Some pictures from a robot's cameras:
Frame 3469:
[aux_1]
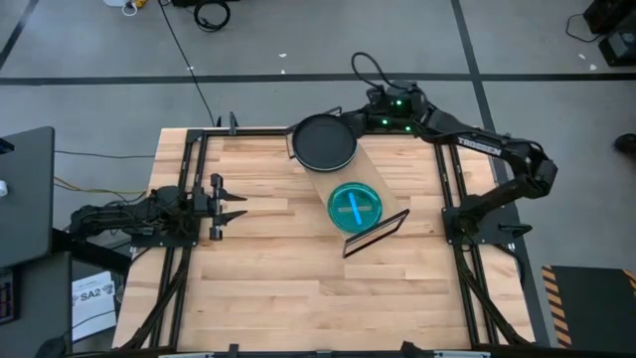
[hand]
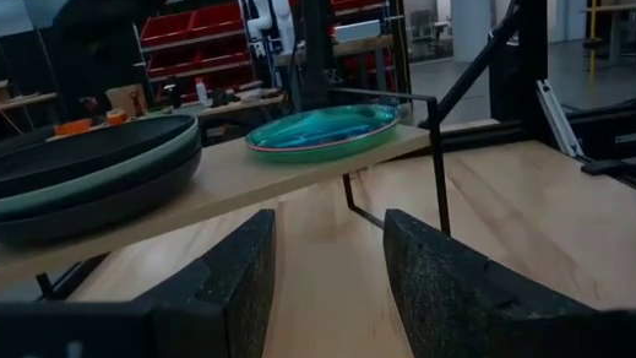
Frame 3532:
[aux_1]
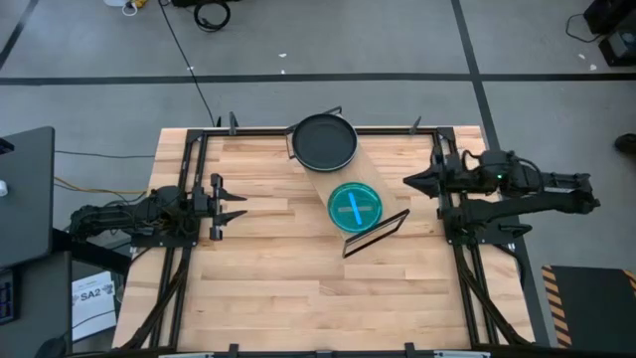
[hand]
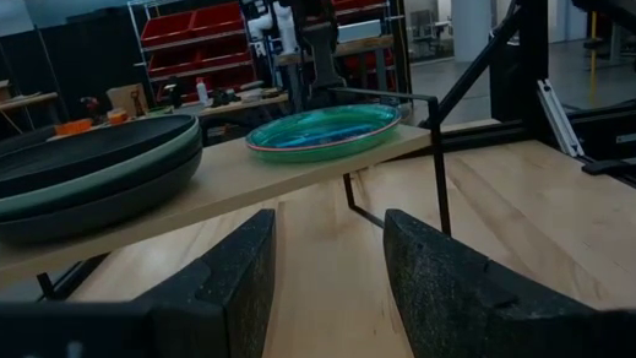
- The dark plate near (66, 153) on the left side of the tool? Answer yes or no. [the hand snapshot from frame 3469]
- Yes.
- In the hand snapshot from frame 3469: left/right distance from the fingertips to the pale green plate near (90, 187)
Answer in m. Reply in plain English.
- Roughly 0.147 m to the left for the pale green plate near (90, 187).
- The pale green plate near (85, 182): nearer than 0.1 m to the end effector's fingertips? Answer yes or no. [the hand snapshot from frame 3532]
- No.
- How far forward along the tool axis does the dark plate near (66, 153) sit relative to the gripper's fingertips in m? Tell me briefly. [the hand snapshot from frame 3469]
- Looks like 0.255 m.
